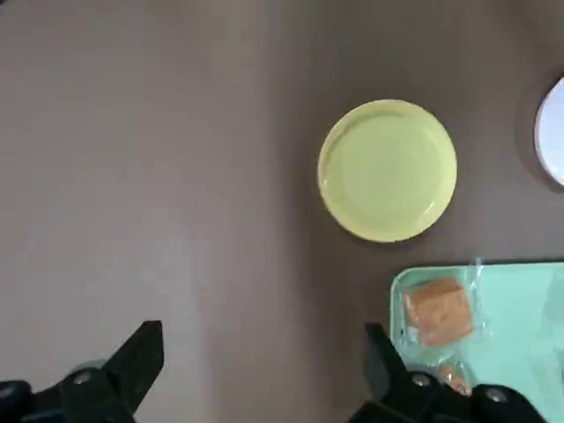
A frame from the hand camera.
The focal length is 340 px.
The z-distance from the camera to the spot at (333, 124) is 457 mm.
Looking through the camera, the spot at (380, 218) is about 465 mm away.
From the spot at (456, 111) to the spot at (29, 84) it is 565 mm.
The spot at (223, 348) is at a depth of 474 mm.
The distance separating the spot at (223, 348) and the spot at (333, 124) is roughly 342 mm.
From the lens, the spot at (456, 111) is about 462 mm away.
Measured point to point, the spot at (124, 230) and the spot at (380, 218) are 344 mm apart.
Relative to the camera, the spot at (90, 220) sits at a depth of 452 mm.
